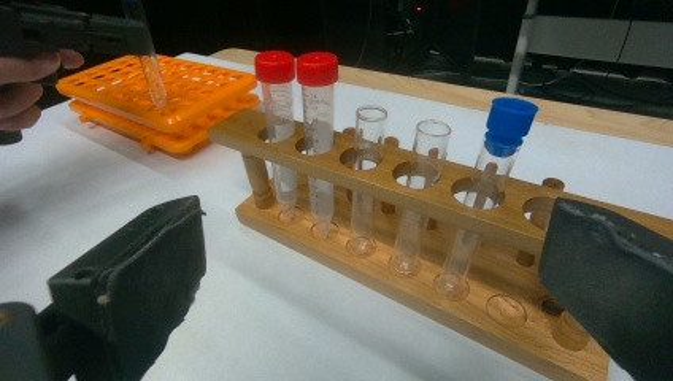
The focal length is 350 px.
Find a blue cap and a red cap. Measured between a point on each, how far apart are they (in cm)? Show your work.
Blue cap: pixel (513, 110), depth ≈ 12.5 cm
Red cap: pixel (316, 64), depth ≈ 16.2 cm
Difference across the image ≈ 8.0 cm
Depth difference = 16.2 − 12.5 = 3.7 cm
Distance = √(difference across the image² + depth difference²) = √(8.0² + 3.7²) = 8.8 cm
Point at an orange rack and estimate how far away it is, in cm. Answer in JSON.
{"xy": [208, 89], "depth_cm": 37.1}
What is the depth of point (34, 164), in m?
0.37
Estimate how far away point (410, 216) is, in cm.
17.8
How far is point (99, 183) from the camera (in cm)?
33.5
